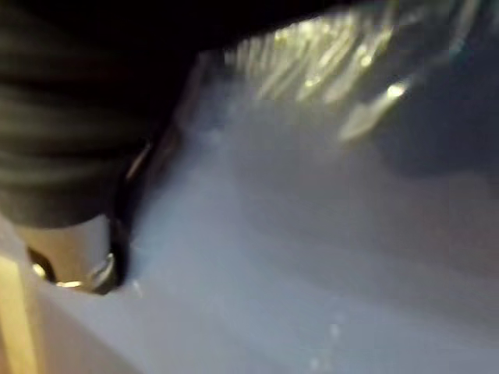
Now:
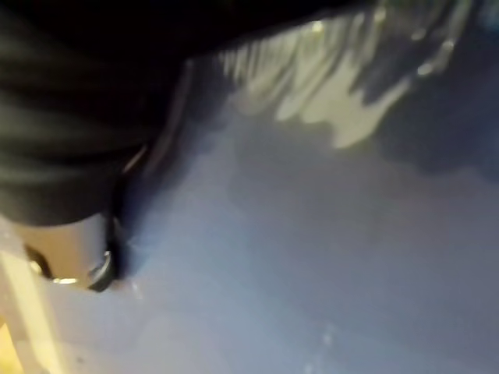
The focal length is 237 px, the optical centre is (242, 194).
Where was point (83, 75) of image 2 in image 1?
on the gripper
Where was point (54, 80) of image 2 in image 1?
on the gripper
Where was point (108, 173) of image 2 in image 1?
on the gripper
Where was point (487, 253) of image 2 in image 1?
out of view
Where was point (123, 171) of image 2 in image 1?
on the gripper
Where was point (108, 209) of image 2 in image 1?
on the gripper
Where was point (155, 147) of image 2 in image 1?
moved
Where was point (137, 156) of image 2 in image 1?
on the gripper
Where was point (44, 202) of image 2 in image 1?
on the gripper
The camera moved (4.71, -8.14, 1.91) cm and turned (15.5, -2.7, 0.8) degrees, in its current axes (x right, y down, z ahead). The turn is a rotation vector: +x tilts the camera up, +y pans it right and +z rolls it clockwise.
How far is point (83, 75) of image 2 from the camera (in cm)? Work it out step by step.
Same point in image 1: it moves with the camera, so can't triangulate
Depth ≈ 6.3 cm
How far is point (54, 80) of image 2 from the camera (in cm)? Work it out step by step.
Same point in image 1: it moves with the camera, so can't triangulate
Depth ≈ 6.2 cm
